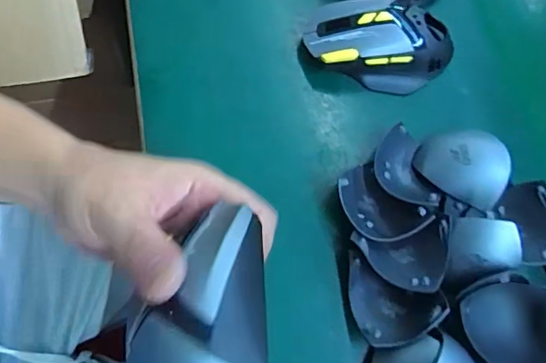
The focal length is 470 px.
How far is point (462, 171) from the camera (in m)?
0.331
